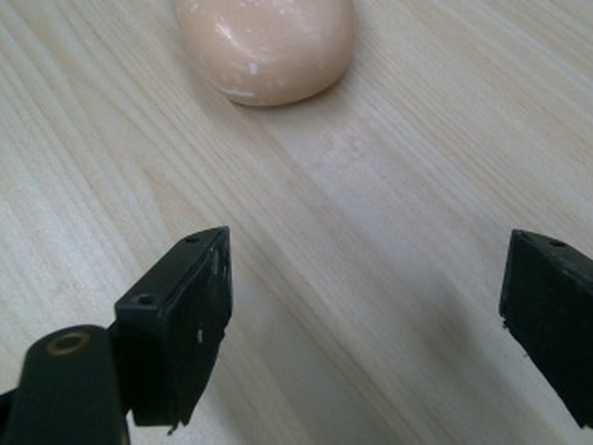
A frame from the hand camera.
Tell me the distance between the camera and pixel (340, 273).

12 cm

Tell me if pixel (221, 295) is farther away than pixel (434, 256).

no

Need depth of pixel (154, 288) from the camera.

7 cm

